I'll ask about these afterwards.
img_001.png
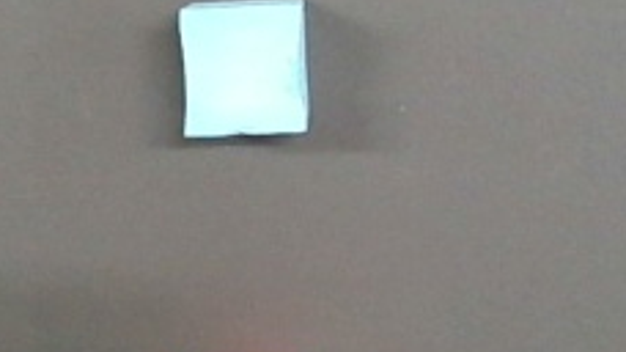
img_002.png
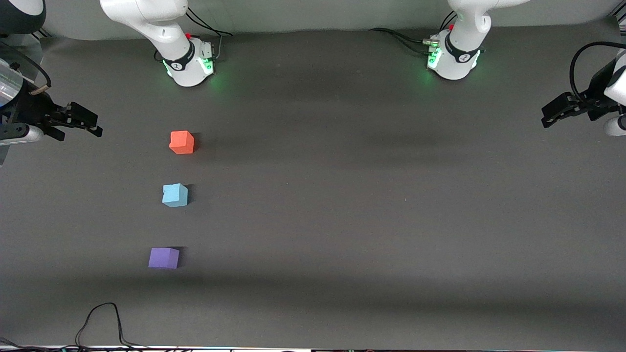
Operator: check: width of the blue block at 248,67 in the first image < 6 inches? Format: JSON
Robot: {"value": true}
